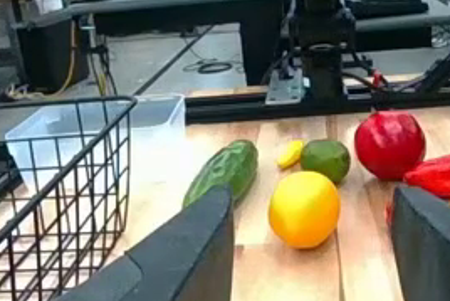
Width across the lemon near (303, 209), please. (in m) Format: JSON

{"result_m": 0.055}

need distance the green cucumber near (229, 168) to the lemon near (303, 209)
(in m) Format: JSON

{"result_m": 0.131}

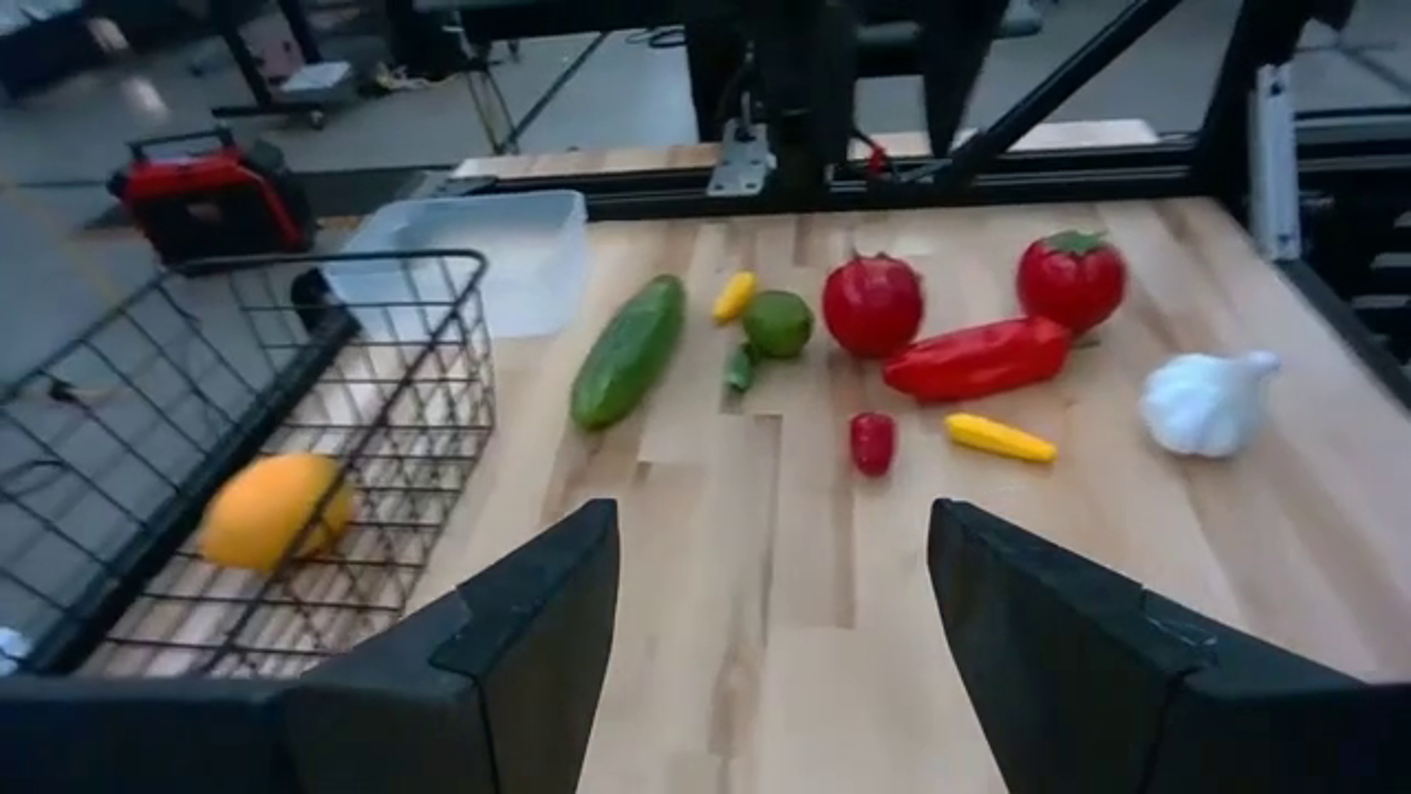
Width across the green lime-like fruit, please. (in m) Format: JSON

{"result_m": 0.047}

need distance the white toy garlic bulb near (1202, 395) to the green lime-like fruit near (777, 316)
(in m) Format: JSON

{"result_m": 0.254}

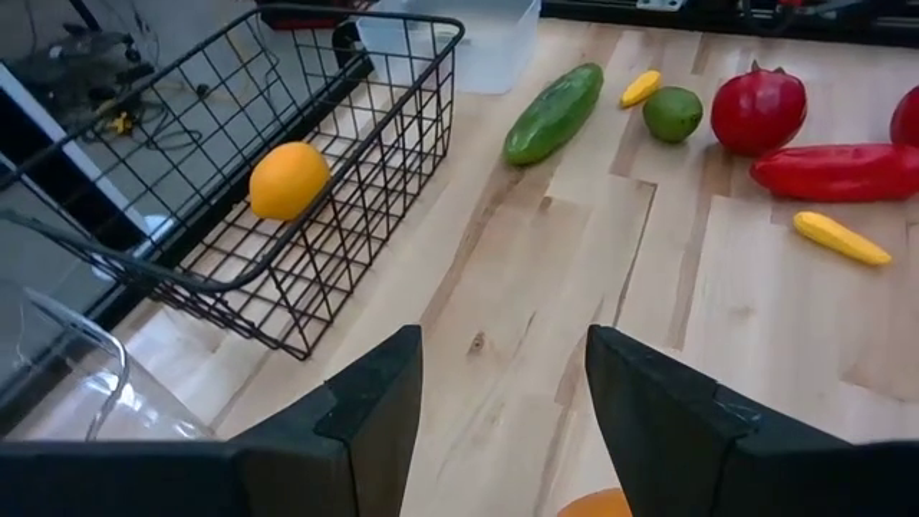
Width across the cucumber near (553, 117), please. (in m) Format: JSON

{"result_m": 0.048}

need distance the orange near (292, 174) to the cucumber near (553, 117)
(in m) Format: JSON

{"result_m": 0.236}

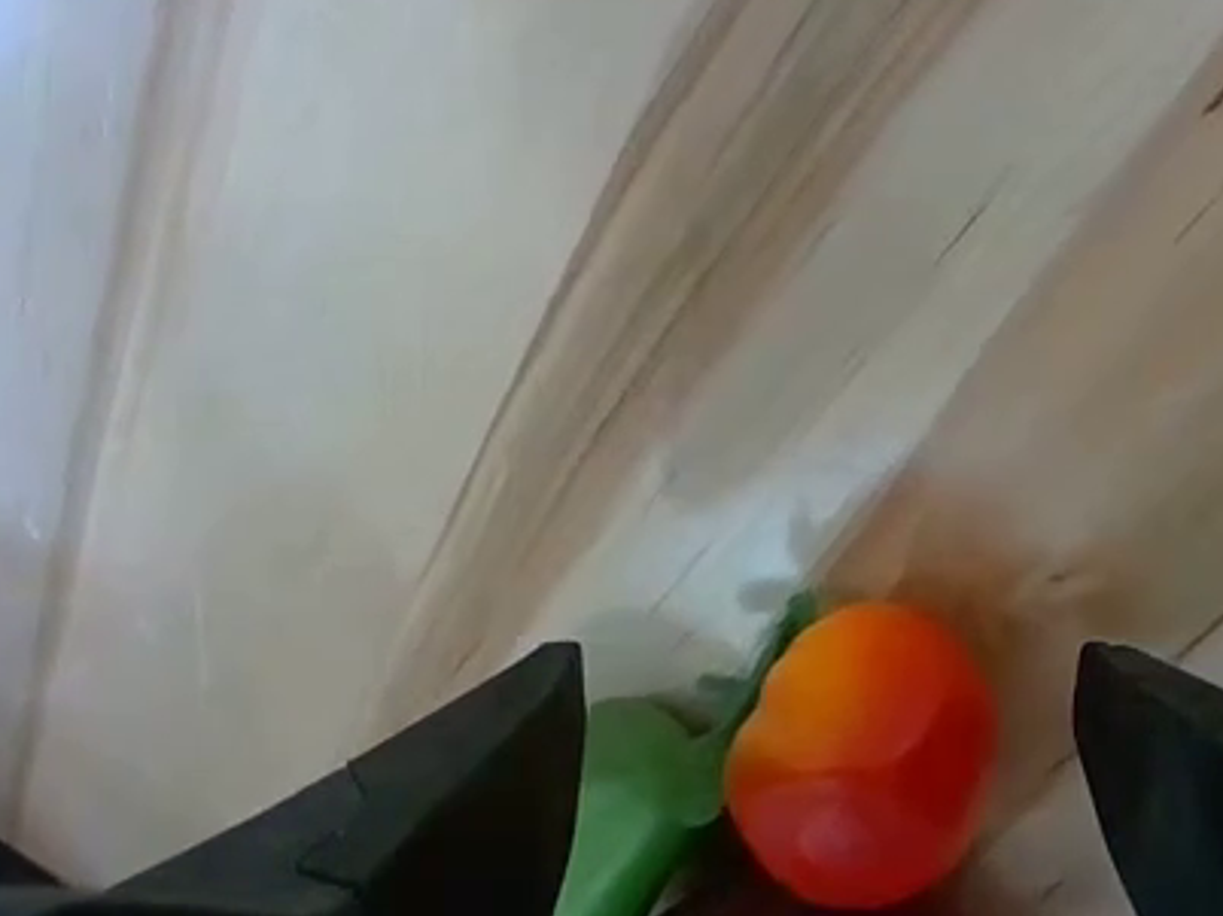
Width across the tomato, please. (in m) Format: JSON

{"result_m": 0.026}

